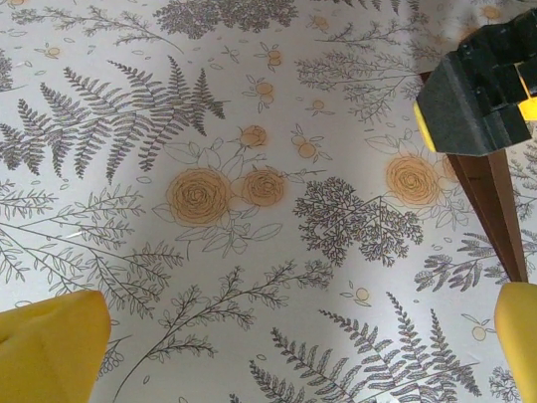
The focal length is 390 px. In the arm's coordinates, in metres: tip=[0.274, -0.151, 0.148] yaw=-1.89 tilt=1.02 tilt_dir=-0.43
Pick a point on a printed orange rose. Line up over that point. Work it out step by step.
Printed orange rose: pixel (198, 194)
Spot straight below the gripper: (259, 360)
Gap right in the image ~ -0.042 m
Gap up in the image ~ 0.095 m
Image right, in the arm's axes = (cos(yaw), sin(yaw)) = (cos(-1.89), sin(-1.89)) = (-0.314, -0.949)
Image up, in the arm's axes = (-sin(yaw), cos(yaw)) = (0.949, -0.314)
Move = gap right * image right + gap up * image up = -0.042 * (-0.314, -0.949) + 0.095 * (0.949, -0.314) = (0.103, 0.010) m
Goal = tip + move = (0.274, -0.151) + (0.103, 0.010) = (0.377, -0.141) m
Length of the move = sqrt(0.103**2 + 0.010**2) = 0.103 m
Lined up before the move (within 0.02 m)? 0.103 >= 0.02, so no
